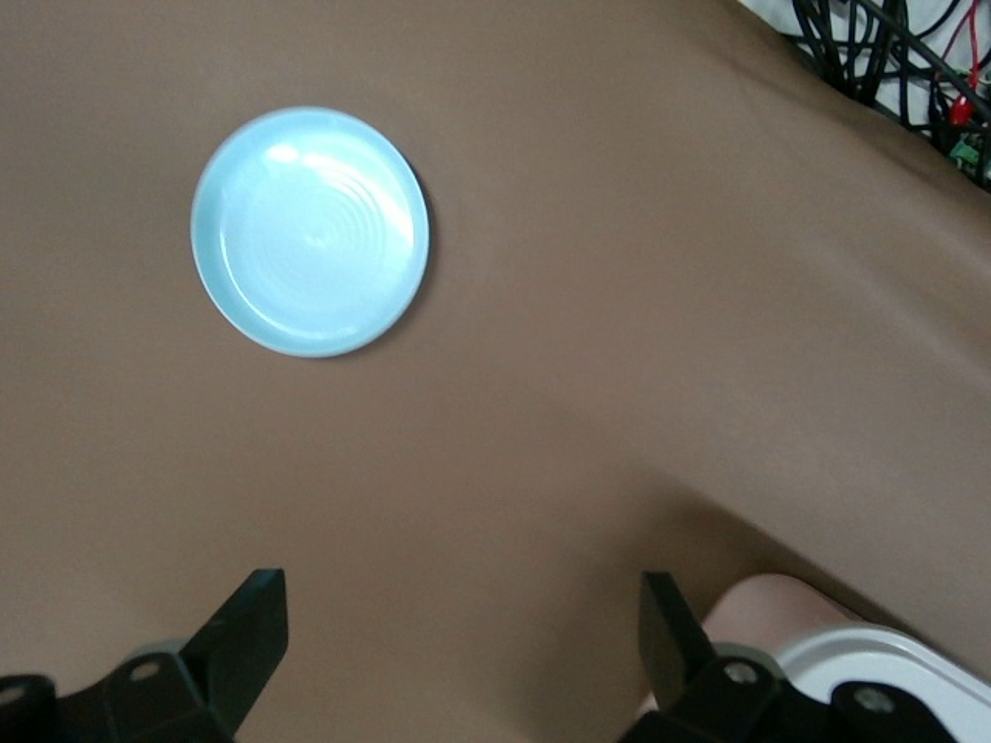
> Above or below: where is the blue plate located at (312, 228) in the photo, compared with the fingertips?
Above.
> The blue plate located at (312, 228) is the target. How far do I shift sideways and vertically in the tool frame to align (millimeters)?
137 millimeters to the left and 152 millimeters up.
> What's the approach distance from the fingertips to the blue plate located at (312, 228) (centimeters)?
~31.8 centimeters.
